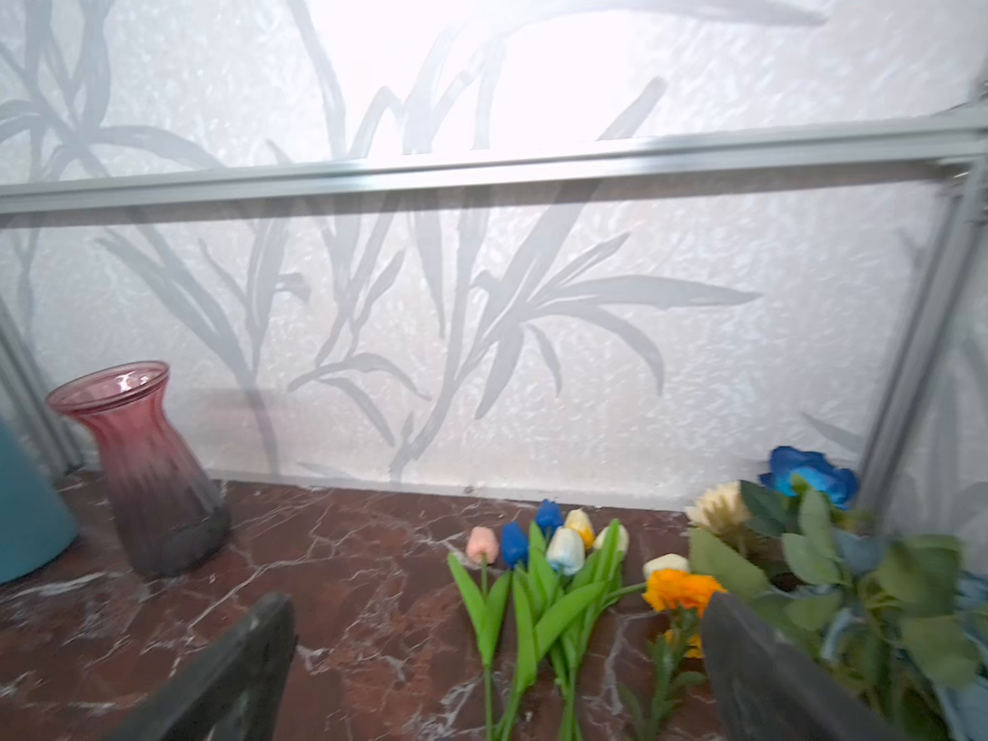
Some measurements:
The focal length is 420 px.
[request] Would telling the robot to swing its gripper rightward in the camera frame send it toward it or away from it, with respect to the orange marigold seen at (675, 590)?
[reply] toward it
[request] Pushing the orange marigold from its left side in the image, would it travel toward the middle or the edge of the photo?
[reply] the edge
